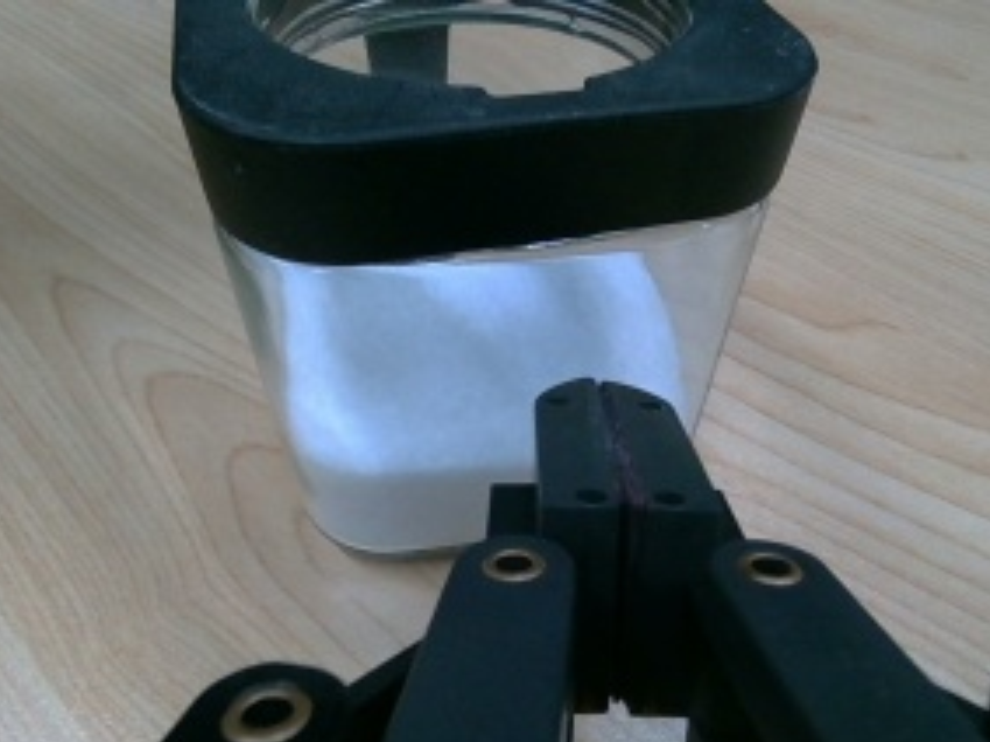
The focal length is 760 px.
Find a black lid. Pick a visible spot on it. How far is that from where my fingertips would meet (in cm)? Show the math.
Where the fingertips would meet: pixel (594, 464), depth: about 11.2 cm
Black lid: pixel (362, 166), depth: about 7.5 cm
Forward = object depth - fingertip depth = 7.5 - 11.2 = -3.7 cm
Right of the fingertips: about -2.6 cm
Down from the fingertips: about -3.1 cm
Distance = sqrt(forward^2 + right^2 + down^2) = sqrt((-3.7)^2 + (-2.6)^2 + (-3.1)^2) = 5.5 cm
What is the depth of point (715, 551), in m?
0.076
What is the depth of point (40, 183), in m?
0.208
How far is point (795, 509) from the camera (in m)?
0.146
